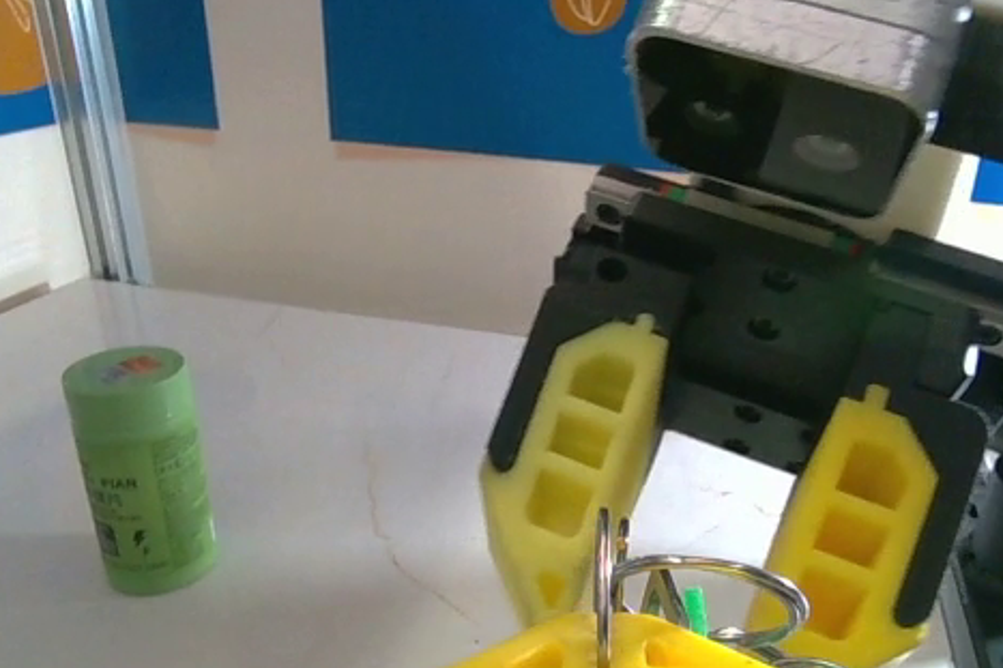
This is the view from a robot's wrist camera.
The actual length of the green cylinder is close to 0.115 m.
